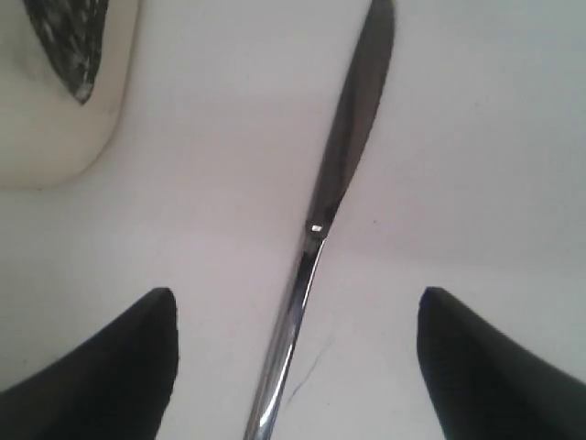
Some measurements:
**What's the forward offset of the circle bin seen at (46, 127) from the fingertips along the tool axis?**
8.0 centimeters

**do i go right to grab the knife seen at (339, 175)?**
Yes

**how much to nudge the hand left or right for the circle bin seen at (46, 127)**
Left: 10.0 centimeters

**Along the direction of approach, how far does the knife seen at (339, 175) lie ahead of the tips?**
8.8 centimeters

